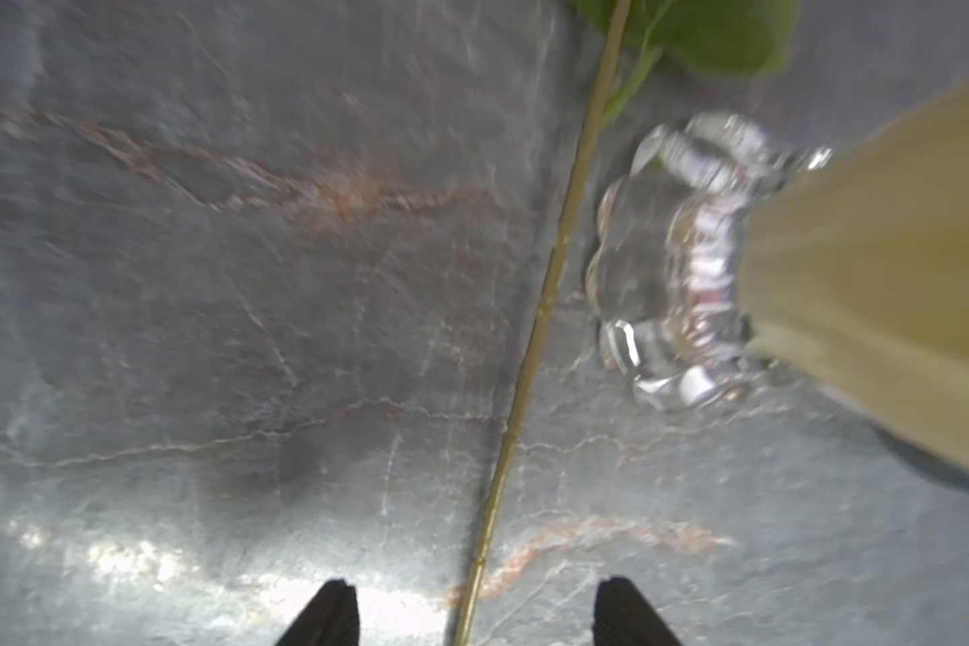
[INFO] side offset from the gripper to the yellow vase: 0.074 m right
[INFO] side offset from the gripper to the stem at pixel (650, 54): 0.049 m right
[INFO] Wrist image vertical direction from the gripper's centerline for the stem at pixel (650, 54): Up
